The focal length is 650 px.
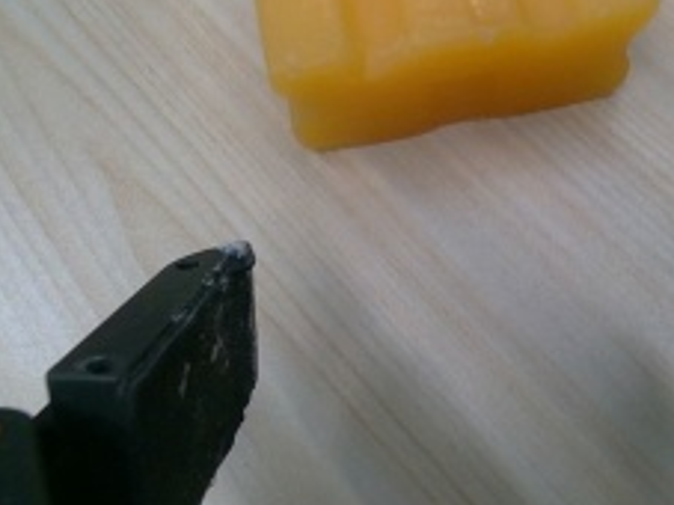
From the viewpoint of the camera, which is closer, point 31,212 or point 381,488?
point 381,488

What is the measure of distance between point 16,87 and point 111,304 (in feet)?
0.196

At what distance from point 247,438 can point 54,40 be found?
0.105m

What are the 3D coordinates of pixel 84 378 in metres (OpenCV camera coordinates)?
(-0.023, 0.012, 0.065)

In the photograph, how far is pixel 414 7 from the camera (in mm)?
112

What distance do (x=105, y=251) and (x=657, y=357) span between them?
0.370 feet

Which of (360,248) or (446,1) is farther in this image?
(360,248)

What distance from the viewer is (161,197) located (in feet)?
0.470

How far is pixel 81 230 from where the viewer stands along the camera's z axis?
144mm

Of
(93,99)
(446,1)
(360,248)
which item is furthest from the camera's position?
(93,99)

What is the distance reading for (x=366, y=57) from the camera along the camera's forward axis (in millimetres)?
113

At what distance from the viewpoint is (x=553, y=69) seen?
4.68 inches

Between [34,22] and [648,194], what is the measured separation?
0.148 m

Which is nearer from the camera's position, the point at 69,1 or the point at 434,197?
the point at 434,197

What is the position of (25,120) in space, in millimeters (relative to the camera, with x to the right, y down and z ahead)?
(-69, -30, 155)

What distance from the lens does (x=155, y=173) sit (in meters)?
0.145

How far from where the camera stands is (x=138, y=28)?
159mm

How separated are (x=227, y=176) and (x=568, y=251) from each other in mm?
73

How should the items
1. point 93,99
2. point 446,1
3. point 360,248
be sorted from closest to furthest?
point 446,1, point 360,248, point 93,99

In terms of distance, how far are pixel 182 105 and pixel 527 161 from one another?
0.254 ft

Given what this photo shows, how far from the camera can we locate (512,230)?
0.420ft

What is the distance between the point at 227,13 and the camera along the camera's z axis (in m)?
0.156

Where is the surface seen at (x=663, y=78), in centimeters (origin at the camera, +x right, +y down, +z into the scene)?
(7.2, -3.9, 13.3)
